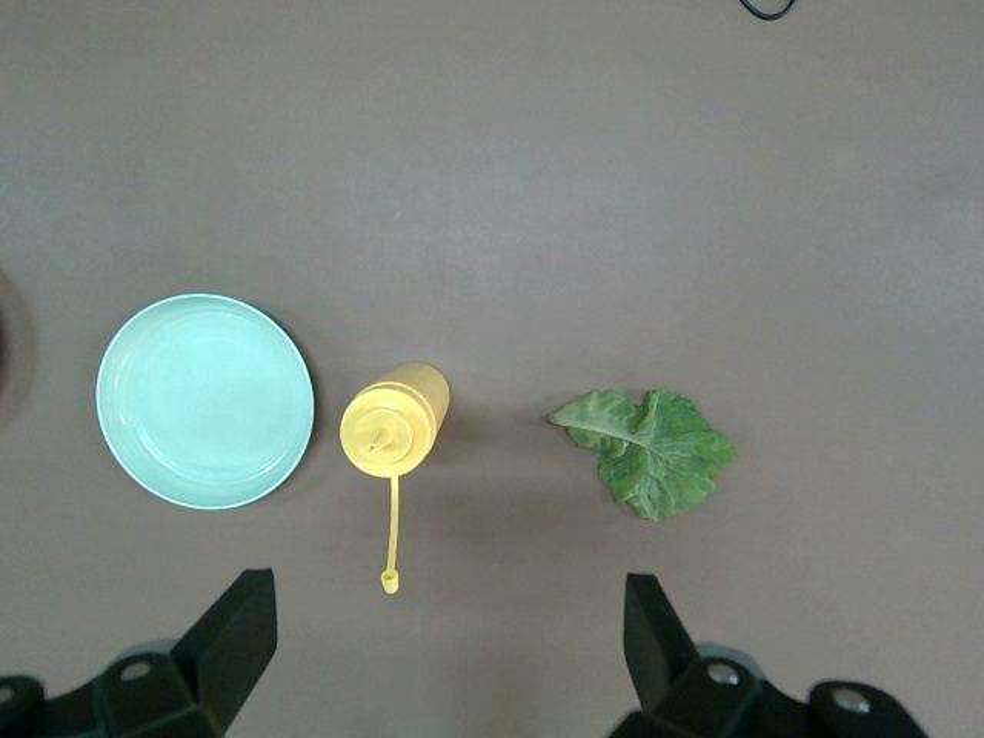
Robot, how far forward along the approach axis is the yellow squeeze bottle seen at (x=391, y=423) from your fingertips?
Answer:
Roughly 0.23 metres
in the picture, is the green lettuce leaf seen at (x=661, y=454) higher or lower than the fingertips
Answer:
Higher
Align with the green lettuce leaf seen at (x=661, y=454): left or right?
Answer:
Right
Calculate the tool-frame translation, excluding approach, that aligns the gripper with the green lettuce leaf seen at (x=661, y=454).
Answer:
Right 0.17 metres, down 0.06 metres
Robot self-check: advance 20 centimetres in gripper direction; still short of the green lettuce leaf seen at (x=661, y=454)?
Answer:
Yep
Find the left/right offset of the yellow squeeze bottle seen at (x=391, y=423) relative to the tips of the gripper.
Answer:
Left 0.06 metres
